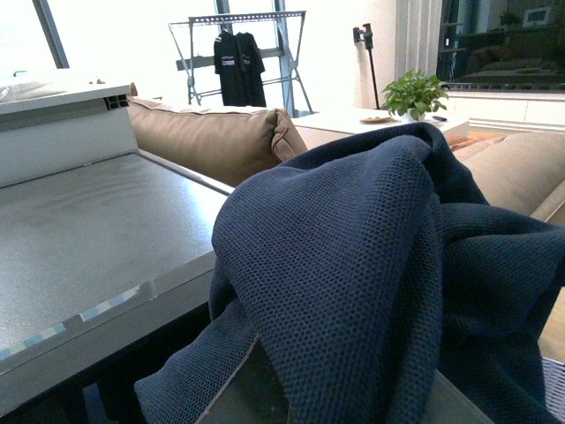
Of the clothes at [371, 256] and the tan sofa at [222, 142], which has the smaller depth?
the clothes
